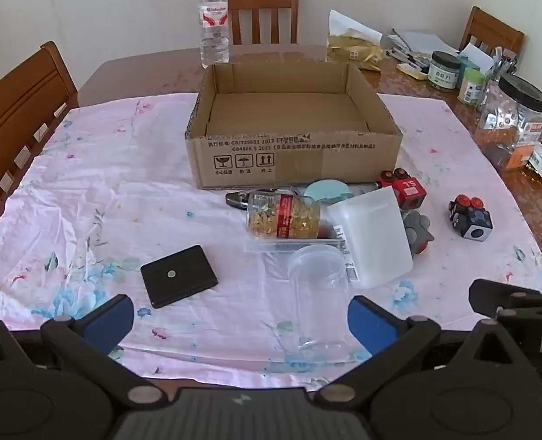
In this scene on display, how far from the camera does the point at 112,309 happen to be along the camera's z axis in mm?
112

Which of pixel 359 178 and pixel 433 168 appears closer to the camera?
pixel 359 178

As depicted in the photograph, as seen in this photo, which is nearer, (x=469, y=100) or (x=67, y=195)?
(x=67, y=195)

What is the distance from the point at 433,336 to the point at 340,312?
0.703ft

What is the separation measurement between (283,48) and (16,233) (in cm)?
71.1

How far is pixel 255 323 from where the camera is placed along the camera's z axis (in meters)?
0.281

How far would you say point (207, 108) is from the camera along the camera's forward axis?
1.536ft

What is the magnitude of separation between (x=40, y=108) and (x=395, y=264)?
0.718 m

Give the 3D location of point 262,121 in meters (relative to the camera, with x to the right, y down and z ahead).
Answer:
(-0.011, -0.148, 0.476)

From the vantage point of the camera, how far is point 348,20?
594 mm

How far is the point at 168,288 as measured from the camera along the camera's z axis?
0.958 feet

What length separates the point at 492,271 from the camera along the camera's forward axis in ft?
1.034

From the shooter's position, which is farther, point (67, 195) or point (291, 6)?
point (291, 6)

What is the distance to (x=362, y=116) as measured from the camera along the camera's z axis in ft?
1.601

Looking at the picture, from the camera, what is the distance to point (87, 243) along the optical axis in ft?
1.072

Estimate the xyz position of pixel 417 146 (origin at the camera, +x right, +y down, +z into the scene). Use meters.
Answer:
(0.230, -0.113, 0.468)

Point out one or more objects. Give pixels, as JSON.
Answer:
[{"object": "cardboard box", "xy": [291, 132]}]

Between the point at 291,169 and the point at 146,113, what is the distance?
303 millimetres
